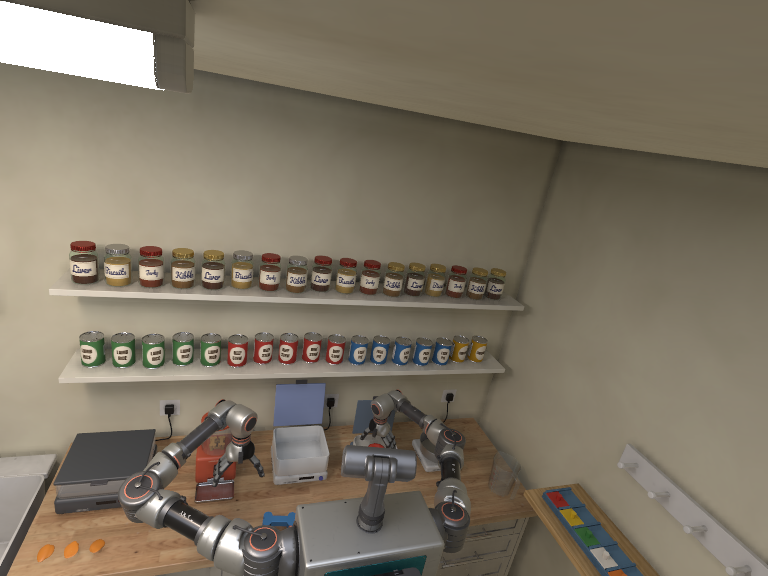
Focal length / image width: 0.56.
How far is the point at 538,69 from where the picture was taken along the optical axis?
0.353 metres

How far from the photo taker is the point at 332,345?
183.9cm

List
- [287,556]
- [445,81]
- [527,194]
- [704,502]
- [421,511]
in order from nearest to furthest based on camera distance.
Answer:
[445,81]
[287,556]
[421,511]
[704,502]
[527,194]

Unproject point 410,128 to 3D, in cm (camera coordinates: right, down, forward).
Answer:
(10.4, -62.7, 172.1)

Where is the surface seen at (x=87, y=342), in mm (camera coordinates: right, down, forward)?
(-1043, 192, 1540)

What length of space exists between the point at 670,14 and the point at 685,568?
172.7cm

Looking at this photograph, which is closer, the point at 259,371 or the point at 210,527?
the point at 210,527

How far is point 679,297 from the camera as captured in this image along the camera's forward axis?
140.6 cm

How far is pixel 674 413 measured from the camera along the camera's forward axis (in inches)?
55.28

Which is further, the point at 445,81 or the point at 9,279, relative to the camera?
the point at 9,279

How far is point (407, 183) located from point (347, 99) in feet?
1.312

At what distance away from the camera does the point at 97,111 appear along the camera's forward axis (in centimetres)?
140.6

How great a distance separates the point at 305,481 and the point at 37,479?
1.028 metres

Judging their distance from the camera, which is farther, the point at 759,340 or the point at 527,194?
the point at 527,194

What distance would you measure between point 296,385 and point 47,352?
93.6 centimetres

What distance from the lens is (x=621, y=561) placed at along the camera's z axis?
55.88 inches

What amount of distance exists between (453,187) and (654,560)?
151.8 cm

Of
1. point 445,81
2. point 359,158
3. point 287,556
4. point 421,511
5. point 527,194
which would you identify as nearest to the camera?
point 445,81

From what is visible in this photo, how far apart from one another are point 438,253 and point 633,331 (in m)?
0.826

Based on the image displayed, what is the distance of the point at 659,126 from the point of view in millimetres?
621

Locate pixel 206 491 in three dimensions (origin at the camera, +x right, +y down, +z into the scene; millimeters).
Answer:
(-685, 786, 1690)

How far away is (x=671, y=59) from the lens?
24.9 centimetres

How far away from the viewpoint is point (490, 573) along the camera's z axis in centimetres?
205.2
